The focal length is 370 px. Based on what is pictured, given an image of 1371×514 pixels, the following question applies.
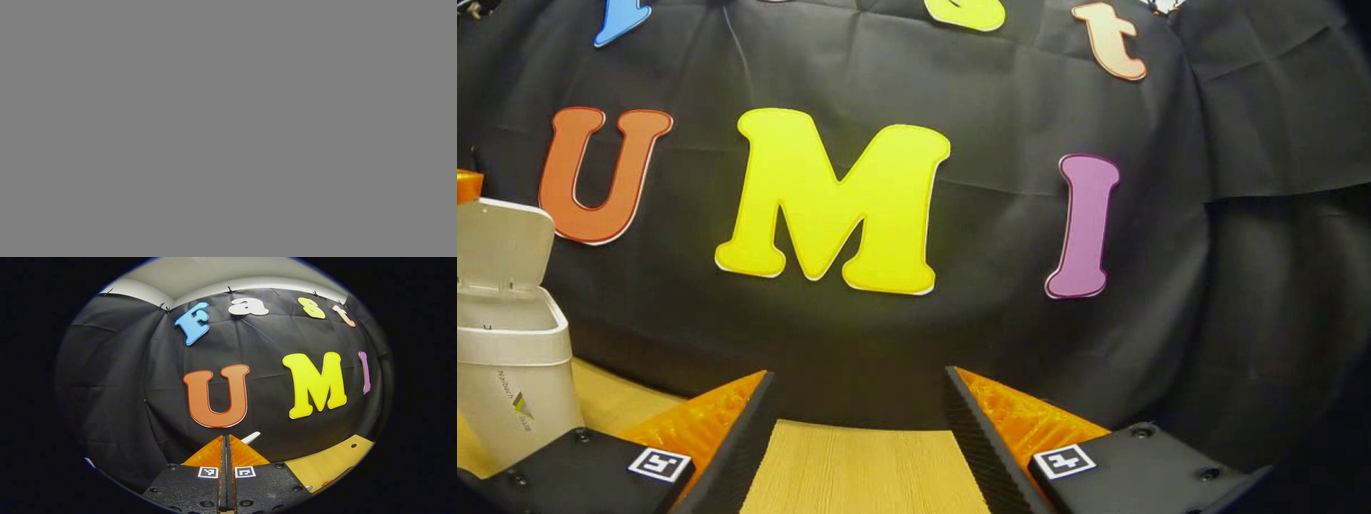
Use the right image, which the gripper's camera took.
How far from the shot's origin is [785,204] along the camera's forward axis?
0.54 meters

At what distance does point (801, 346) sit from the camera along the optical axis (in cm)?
57.6

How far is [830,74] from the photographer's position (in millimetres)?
527

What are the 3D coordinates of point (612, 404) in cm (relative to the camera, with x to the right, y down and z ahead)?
(-54.5, 35.1, 44.6)

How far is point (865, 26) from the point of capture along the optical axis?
53.0 cm

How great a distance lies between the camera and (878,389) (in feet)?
2.05

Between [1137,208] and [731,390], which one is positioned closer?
[731,390]

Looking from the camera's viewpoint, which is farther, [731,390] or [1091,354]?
[1091,354]

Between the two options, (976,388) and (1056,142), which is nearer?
(976,388)

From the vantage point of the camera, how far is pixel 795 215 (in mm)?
540

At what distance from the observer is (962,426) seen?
0.12 meters

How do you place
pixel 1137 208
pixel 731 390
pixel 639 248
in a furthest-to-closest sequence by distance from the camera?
pixel 1137 208
pixel 639 248
pixel 731 390

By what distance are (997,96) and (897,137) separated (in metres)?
0.22

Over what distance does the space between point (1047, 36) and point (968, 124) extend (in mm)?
340

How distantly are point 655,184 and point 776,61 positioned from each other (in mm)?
325

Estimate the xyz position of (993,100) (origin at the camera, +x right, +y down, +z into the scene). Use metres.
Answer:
(0.154, -0.316, 0.588)

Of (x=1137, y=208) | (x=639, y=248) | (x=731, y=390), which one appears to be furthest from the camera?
(x=1137, y=208)

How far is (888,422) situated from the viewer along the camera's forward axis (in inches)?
25.66

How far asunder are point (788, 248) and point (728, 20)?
0.52 m

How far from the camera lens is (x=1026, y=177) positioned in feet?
2.00

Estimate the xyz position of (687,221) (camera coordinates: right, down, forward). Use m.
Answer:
(-0.367, -0.058, 0.499)

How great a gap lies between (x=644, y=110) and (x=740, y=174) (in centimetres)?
24.5

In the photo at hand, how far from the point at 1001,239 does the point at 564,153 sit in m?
0.86
